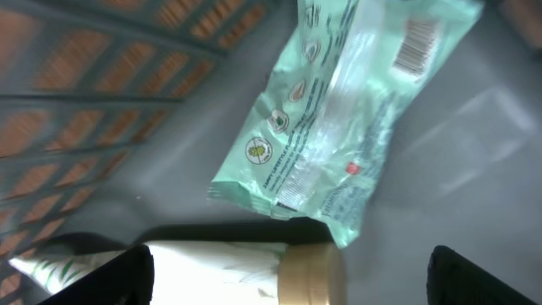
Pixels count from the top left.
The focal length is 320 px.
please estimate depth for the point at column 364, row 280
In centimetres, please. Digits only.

19.5

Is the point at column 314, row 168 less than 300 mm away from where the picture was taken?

yep

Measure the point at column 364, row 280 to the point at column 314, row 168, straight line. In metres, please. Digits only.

0.092

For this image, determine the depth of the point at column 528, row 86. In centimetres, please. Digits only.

14.3

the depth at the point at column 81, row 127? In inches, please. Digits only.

5.5

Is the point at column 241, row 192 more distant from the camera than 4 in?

yep

